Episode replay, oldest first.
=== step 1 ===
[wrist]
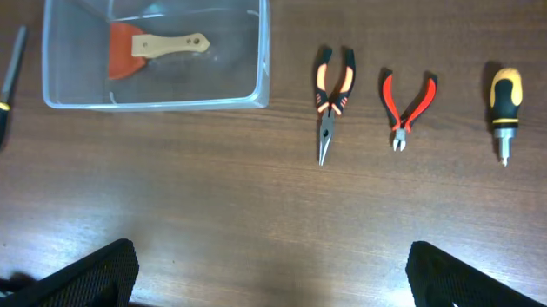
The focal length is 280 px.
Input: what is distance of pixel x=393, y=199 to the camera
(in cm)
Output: 39.0 cm.
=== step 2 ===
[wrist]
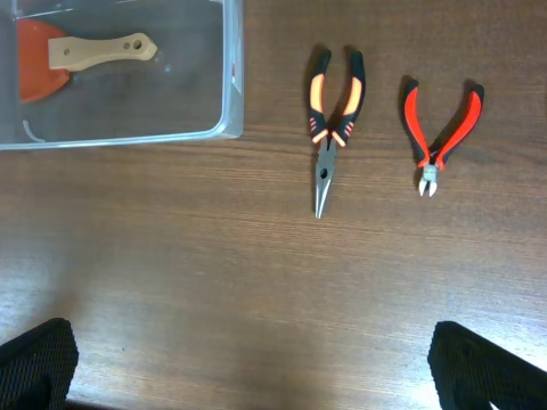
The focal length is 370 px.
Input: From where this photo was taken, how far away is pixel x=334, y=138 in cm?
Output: 37.2 cm.
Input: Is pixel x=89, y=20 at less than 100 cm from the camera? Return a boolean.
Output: True
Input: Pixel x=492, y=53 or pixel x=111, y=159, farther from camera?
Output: Pixel x=111, y=159.
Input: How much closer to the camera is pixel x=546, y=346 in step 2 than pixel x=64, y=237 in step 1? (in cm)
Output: 13.2 cm.
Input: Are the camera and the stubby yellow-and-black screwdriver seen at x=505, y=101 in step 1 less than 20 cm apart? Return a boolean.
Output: False
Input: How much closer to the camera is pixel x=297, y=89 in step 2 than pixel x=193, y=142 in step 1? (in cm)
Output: 6.3 cm.
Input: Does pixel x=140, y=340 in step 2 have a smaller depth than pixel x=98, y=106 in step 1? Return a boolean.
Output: False
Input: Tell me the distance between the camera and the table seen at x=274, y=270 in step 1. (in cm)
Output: 41.8 cm.
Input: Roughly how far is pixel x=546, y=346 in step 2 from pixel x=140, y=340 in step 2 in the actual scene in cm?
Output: 42.1 cm.
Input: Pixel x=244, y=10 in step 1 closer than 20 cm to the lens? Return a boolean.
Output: False
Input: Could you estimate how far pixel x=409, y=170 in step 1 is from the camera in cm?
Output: 38.7 cm.
